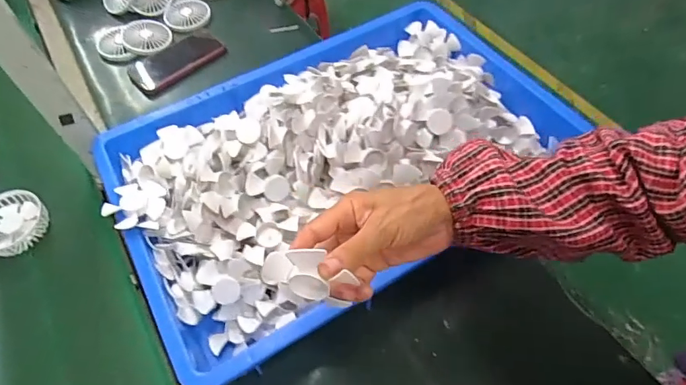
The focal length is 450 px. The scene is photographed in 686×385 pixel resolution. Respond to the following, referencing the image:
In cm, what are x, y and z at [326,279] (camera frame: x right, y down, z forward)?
(-1.2, 6.3, 32.7)

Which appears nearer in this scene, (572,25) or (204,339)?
(204,339)

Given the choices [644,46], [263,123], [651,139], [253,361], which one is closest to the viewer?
[651,139]

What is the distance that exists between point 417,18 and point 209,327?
0.558 meters

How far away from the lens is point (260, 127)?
0.550m

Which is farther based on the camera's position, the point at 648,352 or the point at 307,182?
the point at 648,352

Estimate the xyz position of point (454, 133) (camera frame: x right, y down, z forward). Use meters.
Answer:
(0.138, -0.073, 0.567)

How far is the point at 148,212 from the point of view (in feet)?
1.694

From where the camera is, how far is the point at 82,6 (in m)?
0.868

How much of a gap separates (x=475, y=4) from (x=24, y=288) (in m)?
1.910

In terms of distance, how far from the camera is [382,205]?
351 mm

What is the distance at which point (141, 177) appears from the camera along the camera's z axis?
55.5cm

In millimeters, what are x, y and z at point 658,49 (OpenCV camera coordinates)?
(1128, -511, 1663)

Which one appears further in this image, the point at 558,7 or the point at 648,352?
the point at 558,7

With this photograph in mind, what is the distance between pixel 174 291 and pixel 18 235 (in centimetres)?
25.4

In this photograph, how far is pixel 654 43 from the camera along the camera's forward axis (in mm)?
1662

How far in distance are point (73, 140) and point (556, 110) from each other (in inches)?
24.90

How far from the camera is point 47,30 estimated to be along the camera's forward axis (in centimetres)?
82.0

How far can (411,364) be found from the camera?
506 millimetres

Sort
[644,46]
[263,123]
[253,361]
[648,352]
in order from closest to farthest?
[253,361], [263,123], [648,352], [644,46]

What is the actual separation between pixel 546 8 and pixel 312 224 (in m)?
1.800

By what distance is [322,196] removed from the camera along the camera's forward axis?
0.531m

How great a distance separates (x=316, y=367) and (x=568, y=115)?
17.67 inches
